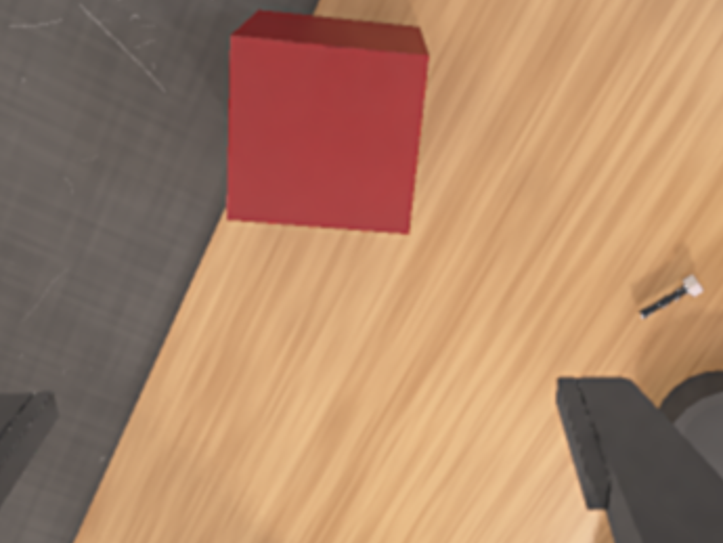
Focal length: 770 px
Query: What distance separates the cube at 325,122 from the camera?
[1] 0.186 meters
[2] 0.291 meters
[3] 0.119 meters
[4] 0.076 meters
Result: 1
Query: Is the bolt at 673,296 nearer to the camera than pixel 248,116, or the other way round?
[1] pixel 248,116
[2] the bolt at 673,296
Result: 1
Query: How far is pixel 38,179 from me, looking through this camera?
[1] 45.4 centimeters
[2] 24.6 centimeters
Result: 2
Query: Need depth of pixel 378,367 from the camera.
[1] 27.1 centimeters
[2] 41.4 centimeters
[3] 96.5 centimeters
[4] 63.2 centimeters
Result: 1
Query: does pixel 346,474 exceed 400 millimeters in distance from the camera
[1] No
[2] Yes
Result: 1
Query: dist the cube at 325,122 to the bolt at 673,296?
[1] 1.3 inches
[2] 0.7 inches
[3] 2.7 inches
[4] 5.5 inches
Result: 4
